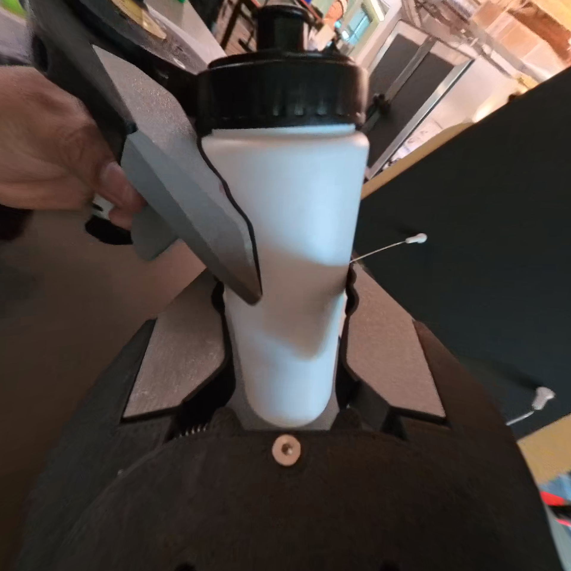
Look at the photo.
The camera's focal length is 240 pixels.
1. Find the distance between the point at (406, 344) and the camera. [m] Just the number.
0.080
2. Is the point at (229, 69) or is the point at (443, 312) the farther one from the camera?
point at (443, 312)
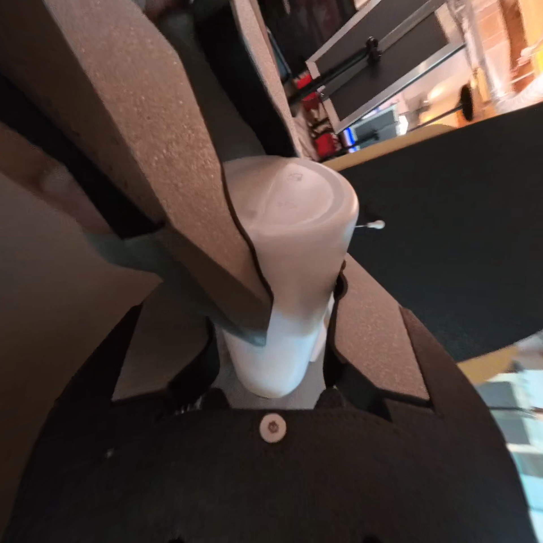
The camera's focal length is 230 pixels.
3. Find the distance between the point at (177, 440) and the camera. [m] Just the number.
0.048
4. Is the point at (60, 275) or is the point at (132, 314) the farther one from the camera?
point at (60, 275)
